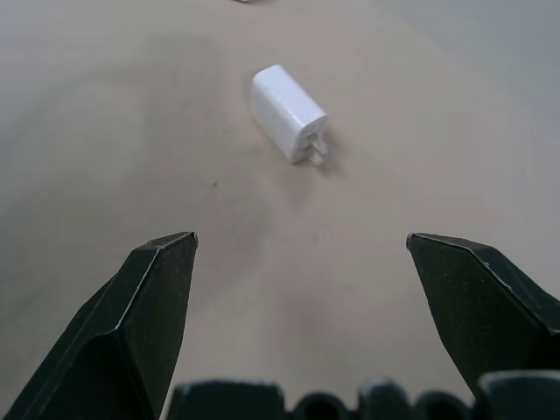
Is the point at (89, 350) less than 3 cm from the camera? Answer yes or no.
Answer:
No.
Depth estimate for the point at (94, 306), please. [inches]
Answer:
2.4 in.
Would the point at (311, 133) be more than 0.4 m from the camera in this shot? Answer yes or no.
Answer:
No.
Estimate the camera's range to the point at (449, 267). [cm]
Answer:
8.1 cm.
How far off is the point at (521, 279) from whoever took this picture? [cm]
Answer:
6.5 cm.
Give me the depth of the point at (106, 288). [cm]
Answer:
6.5 cm.
